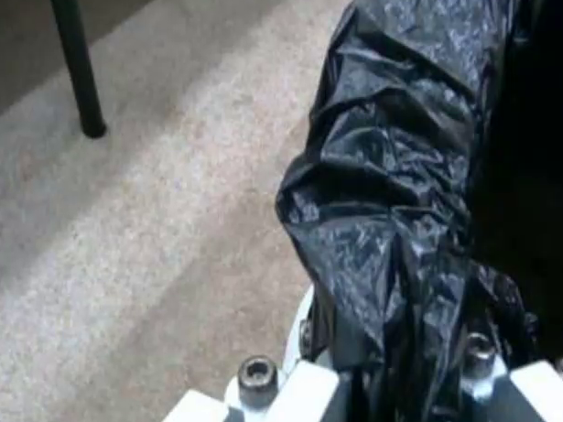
1. Find the depth of pixel (x=448, y=91).
A. 11.7cm
B. 8.0cm
A
2. Camera-to-pixel (x=90, y=319) range?
A. 14.8cm
B. 26.0cm
C. 45.7cm
C
3. Measure the straight-line distance from pixel (x=100, y=339) to pixel (x=448, y=91).
A. 41.1cm
B. 9.7cm
C. 4.7cm
D. 20.0cm
A
4. Need depth of pixel (x=239, y=144) from the camera.
A. 60.7cm
B. 39.6cm
C. 93.0cm
D. 25.8cm
A
